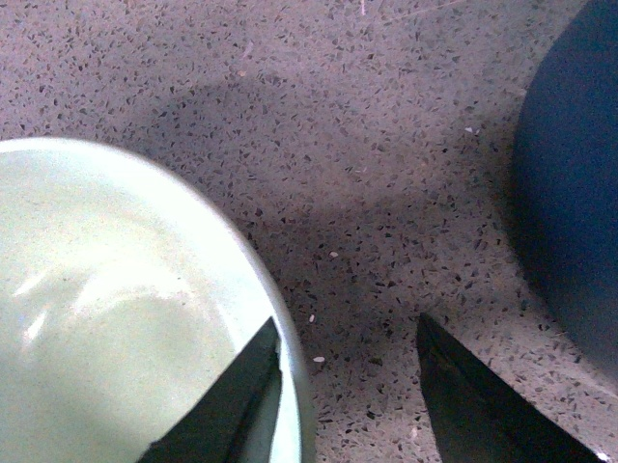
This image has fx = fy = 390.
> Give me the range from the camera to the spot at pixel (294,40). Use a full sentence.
The camera depth at the spot at pixel (294,40) is 0.137 m.
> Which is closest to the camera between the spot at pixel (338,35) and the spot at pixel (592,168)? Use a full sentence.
Looking at the spot at pixel (338,35) and the spot at pixel (592,168), the camera sits closer to the spot at pixel (592,168).
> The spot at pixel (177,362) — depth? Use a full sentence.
The distance between the lens and the spot at pixel (177,362) is 0.126 m.
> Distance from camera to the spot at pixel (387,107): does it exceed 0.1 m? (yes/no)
Yes
